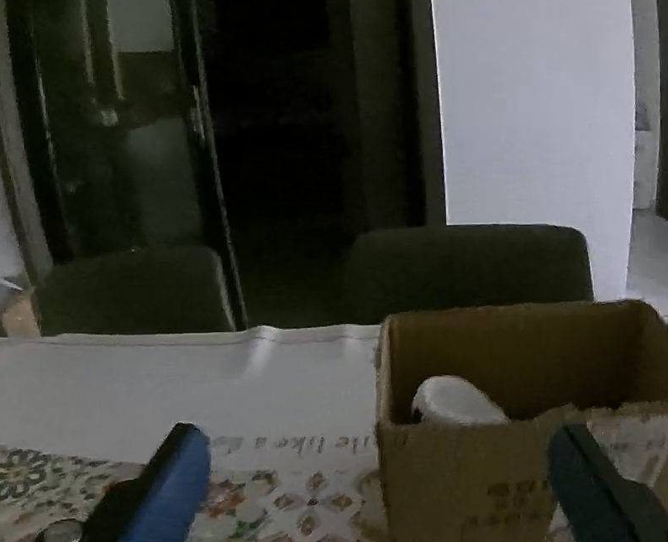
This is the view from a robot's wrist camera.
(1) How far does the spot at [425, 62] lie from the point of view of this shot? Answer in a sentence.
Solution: The camera sees the spot at [425, 62] at a depth of 4.4 feet.
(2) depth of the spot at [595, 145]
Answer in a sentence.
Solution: The spot at [595, 145] has a depth from the camera of 4.5 feet.
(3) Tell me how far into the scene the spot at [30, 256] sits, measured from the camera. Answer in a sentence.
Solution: The range from the camera to the spot at [30, 256] is 5.8 feet.
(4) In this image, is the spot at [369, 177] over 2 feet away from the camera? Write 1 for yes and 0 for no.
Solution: 1
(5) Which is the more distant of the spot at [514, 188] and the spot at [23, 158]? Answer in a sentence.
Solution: Out of the spot at [514, 188] and the spot at [23, 158], the one further from the camera is the spot at [23, 158].
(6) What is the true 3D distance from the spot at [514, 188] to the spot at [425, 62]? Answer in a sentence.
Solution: From the spot at [514, 188] to the spot at [425, 62] it is 1.5 feet.
